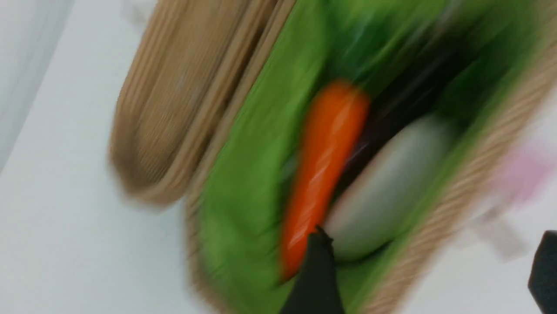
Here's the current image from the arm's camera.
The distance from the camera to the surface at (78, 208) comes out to fifty-three centimetres.
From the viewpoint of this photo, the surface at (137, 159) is forty-three centimetres away.
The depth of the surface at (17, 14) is fifty centimetres.
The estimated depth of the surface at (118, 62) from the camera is fifty-two centimetres.
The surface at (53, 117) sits fifty-seven centimetres from the camera.
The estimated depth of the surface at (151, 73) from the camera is forty-four centimetres.
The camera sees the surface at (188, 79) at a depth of forty-two centimetres.
